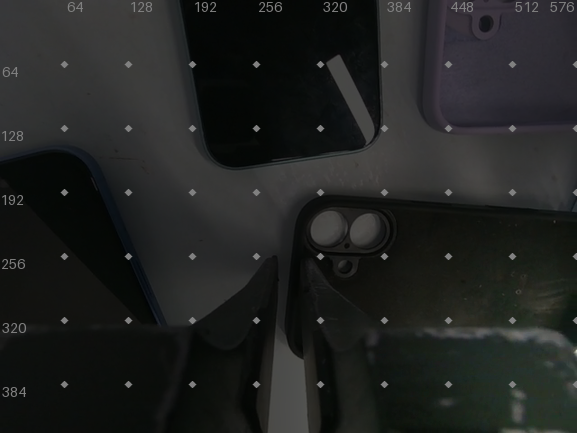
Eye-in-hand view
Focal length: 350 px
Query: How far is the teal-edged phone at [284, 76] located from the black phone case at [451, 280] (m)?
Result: ~0.122 metres
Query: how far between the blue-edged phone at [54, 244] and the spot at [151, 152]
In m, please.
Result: Straight line: 0.048 metres.
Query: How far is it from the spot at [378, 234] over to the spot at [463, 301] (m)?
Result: My estimate is 0.060 metres.
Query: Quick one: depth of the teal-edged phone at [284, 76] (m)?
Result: Looks like 0.129 metres.
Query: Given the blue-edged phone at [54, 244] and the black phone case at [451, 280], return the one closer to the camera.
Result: Closer: the blue-edged phone
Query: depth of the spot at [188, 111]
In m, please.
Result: Somewhere near 0.131 metres.
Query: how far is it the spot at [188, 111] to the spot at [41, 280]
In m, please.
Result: 0.082 metres or so.
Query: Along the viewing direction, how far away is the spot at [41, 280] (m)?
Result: About 0.127 metres.
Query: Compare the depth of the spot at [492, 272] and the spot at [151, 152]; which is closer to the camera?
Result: Should be the spot at [151, 152].
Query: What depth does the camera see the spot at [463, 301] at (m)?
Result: The camera is 0.175 metres from the spot at [463, 301].
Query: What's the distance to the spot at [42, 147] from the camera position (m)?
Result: 0.123 metres, roughly.
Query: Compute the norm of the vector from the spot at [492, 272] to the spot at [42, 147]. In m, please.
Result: 0.201 metres or so.
